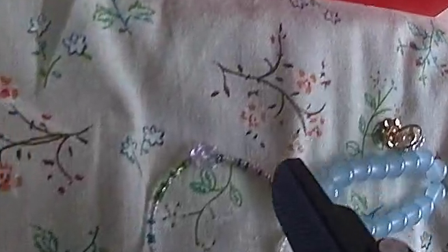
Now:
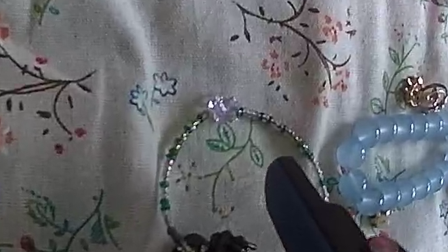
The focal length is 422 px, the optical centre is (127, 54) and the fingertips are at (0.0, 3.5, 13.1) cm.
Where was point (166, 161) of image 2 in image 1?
[153, 201]
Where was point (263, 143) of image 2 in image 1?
[242, 185]
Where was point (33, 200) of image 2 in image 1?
[39, 234]
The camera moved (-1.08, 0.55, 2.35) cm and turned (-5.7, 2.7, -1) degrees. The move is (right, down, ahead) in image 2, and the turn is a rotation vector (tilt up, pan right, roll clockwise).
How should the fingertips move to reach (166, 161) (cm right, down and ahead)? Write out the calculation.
Match in image 1: (153, 201)
Lens distortion: small
With the camera's turn undone = (153, 201) rotated by (5.7, -2.7, 1) degrees = (130, 155)
Shift in x = 130 - 166 = -36 px
Pixels from centre = 130 - 127 = 3 px
Depth = (focal length · move right - pixels from centre · move ahead) / shift = (422 · (-1.08) - 3 · 2.35) / (-36) = (-455.76 - 7.05) / (-36) = -462.81 / (-36) = 12.9 cm
Right of the camera = (x - centre x) · depth / focal length = (166 - 127) · 12.9 / 422 = 1.2 cm
Down from the camera = (y - centre y) · depth / focal length = (161 - 54) · 12.9 / 422 = 3.3 cm
Offset = (right, down, depth) - fingertips = (1.2, 3.3, 12.9) - (0.0, 3.5, 13.1) = (1.2, -0.2, -0.2) cm
Is that point where the fingertips would close? yes
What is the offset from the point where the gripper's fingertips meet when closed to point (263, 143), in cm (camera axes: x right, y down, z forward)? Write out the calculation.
Match in image 1: (242, 185)
Lens distortion: significant, but it mostly cancels in the depth
With the camera's turn undone = (242, 185) rotated by (5.7, -2.7, 1) degrees = (216, 141)
Shift in x = 216 - 263 = -47 px
Pixels from centre = 216 - 127 = 89 px
Depth = (focal length · move right - pixels from centre · move ahead) / shift = (422 · (-1.08) - 89 · 2.35) / (-47) = (-455.76 - 209.15) / (-47) = -664.91 / (-47) = 14.1 cm
Right of the camera ≈ 4.8 cm
Down from the camera ≈ 3.1 cm
Offset = (right, down, depth) - fingertips = (4.8, 3.1, 14.1) - (0.0, 3.5, 13.1) = (4.8, -0.4, 1.0) cm
Is that point where the fingertips would close? maybe
